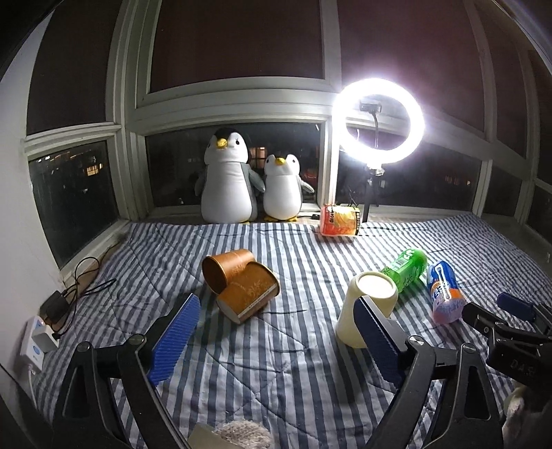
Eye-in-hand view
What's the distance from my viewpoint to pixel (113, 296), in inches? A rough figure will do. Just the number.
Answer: 13
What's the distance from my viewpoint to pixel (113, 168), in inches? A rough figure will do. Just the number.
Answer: 22
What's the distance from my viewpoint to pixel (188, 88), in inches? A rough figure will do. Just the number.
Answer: 20
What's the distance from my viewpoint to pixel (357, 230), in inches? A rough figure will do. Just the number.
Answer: 21
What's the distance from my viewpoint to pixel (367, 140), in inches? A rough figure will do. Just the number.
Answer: 25
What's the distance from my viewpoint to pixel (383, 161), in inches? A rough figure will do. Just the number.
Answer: 22
